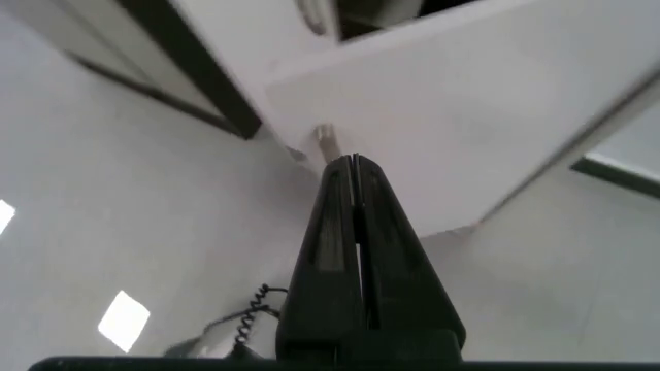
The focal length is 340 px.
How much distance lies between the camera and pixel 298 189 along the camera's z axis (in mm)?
1038

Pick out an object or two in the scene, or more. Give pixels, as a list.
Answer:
- floor (103, 206)

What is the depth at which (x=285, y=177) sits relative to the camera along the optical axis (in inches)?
41.59
